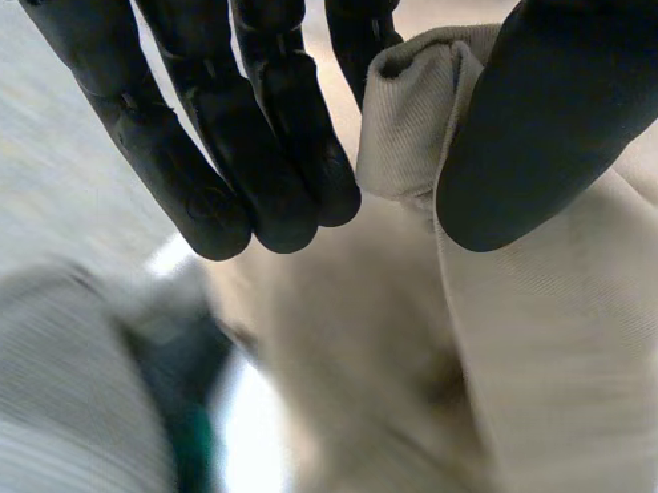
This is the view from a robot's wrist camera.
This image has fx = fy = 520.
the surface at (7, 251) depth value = 57.3 cm
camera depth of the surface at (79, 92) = 56.9 cm
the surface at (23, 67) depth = 54.3 cm
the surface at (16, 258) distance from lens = 57.8 cm
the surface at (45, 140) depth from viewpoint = 56.5 cm
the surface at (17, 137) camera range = 55.4 cm
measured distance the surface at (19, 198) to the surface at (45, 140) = 6.9 cm
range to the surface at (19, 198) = 56.6 cm
